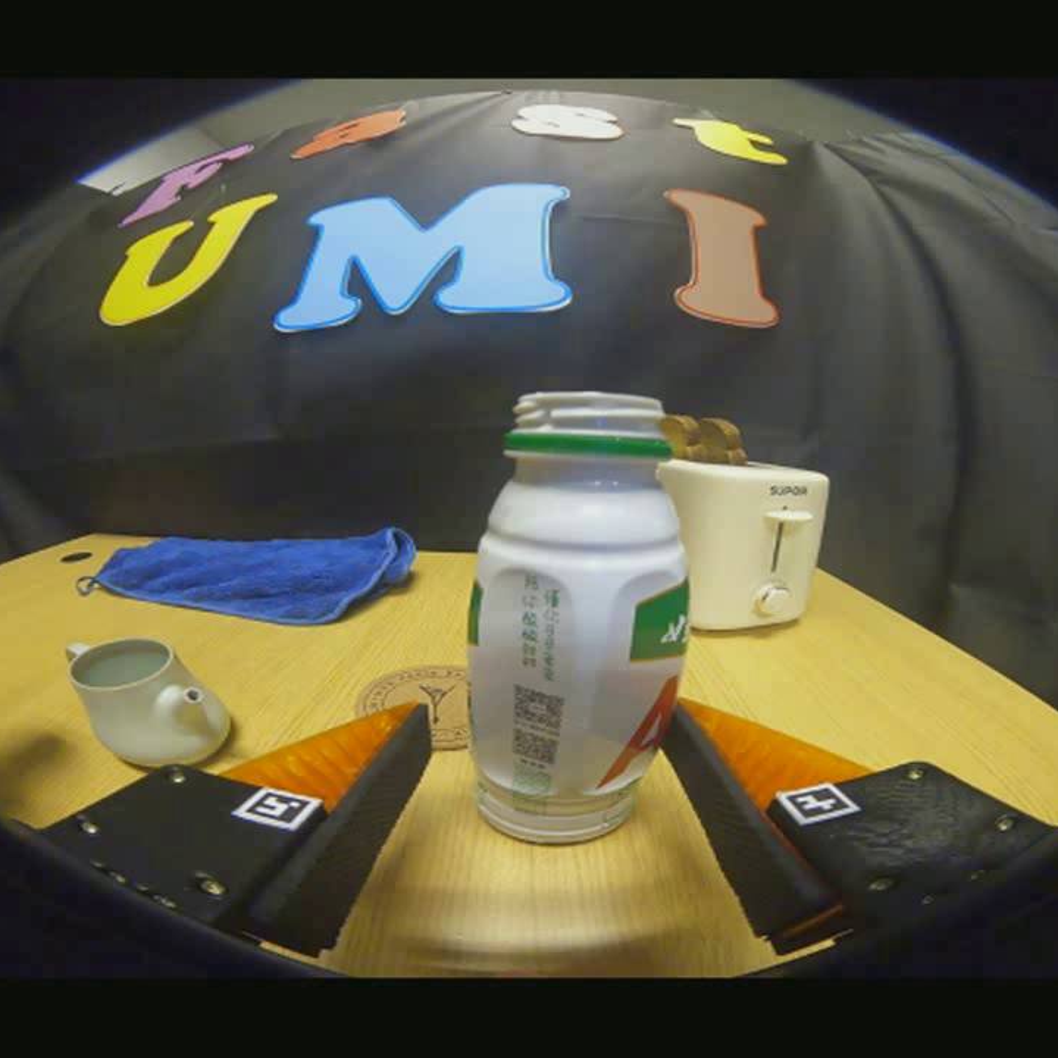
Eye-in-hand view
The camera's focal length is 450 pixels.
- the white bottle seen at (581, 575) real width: 6 cm
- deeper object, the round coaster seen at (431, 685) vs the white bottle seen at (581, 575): the round coaster
